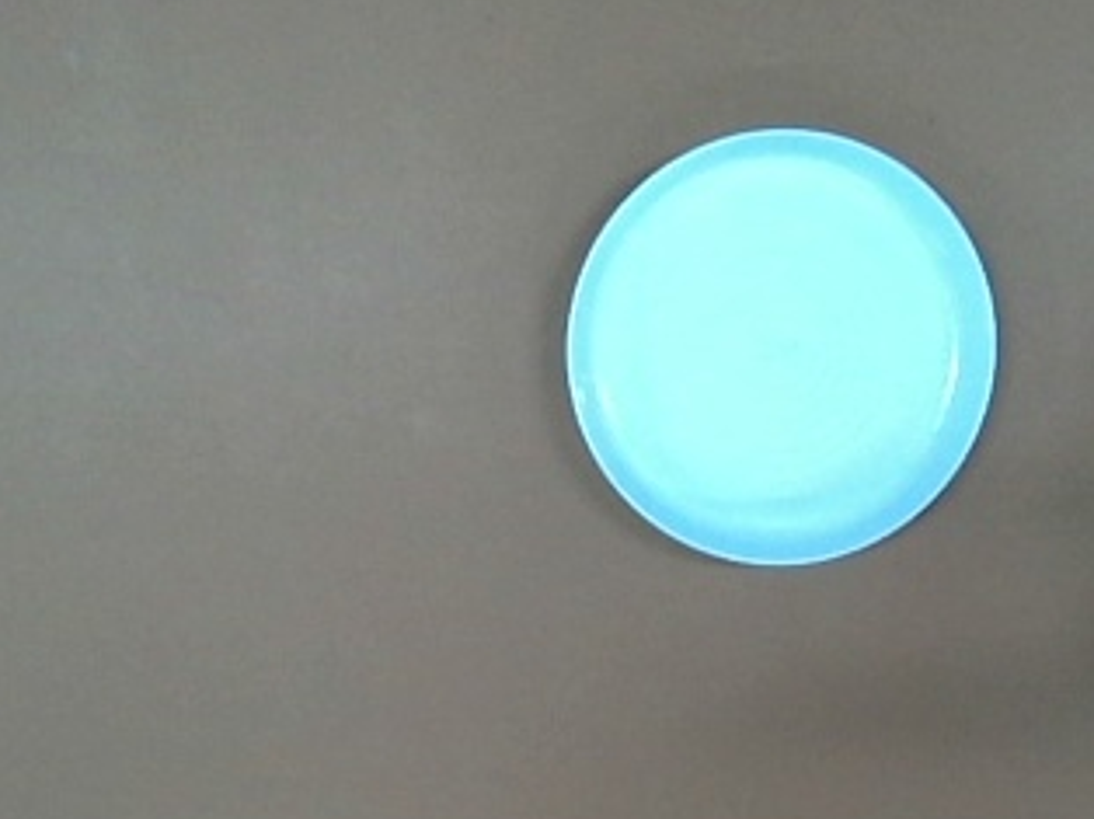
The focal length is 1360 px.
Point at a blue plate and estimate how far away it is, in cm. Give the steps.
Location: (778, 332)
Edges: (782, 130), (782, 562)
Apparent span = 562 - 130 = 432 px
True span ~ 18.5 cm
Distance from the camera = focal length * true span / apparent span = 1360 * 18.5 / 432 = 58.2 cm
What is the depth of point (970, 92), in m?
0.582
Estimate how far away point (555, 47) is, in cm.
57.4
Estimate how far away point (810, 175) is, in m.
0.579
